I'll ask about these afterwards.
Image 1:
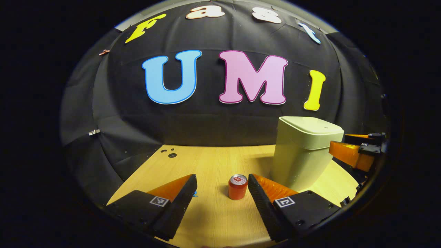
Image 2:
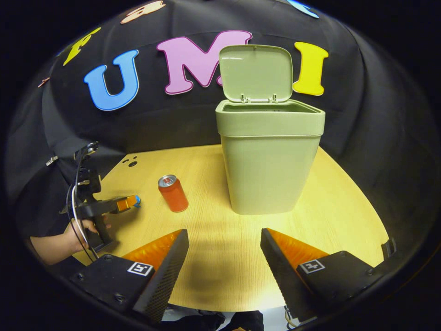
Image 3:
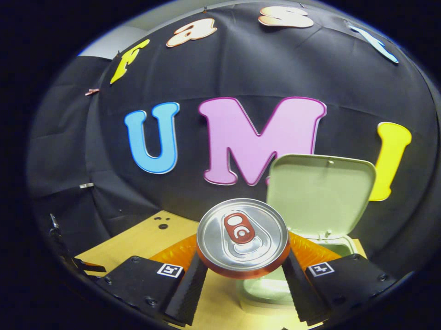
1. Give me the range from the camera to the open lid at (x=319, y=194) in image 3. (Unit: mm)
195 mm
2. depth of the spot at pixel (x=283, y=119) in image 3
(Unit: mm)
329 mm
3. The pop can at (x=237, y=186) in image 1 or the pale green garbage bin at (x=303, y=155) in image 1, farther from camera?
the pop can
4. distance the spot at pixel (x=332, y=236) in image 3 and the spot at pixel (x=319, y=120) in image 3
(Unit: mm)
306 mm
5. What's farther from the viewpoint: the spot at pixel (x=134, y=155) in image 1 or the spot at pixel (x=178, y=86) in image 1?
the spot at pixel (x=134, y=155) in image 1
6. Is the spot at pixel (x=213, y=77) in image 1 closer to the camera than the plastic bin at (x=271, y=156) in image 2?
no
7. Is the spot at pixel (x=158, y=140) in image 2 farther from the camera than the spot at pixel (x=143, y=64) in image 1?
yes
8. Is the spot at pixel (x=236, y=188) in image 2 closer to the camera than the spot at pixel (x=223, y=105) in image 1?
yes
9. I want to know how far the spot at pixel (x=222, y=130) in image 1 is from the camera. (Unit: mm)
620 mm
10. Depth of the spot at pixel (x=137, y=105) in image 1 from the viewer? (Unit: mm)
530 mm
